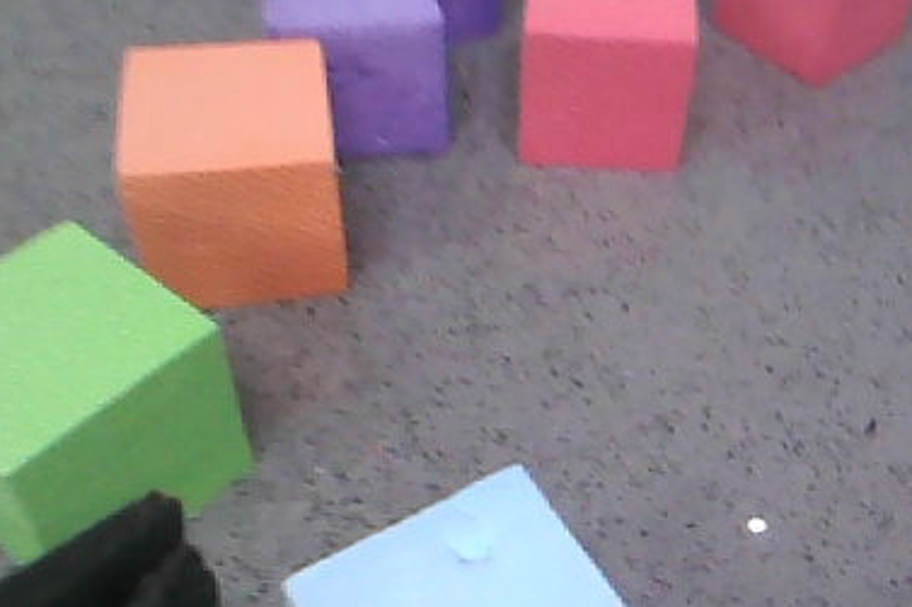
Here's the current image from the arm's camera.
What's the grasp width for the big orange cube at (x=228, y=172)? 5.9 centimeters
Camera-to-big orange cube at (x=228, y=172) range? 34.0 centimeters
